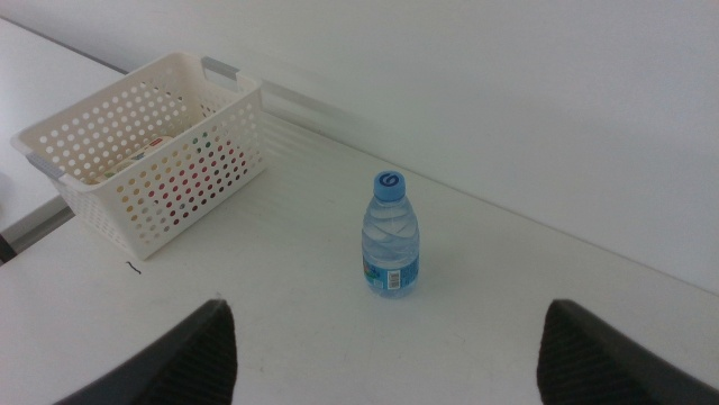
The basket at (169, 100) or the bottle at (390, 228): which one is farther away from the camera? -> the basket
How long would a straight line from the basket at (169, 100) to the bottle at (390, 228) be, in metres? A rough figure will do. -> about 0.45 metres
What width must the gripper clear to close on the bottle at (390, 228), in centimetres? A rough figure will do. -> about 6 centimetres
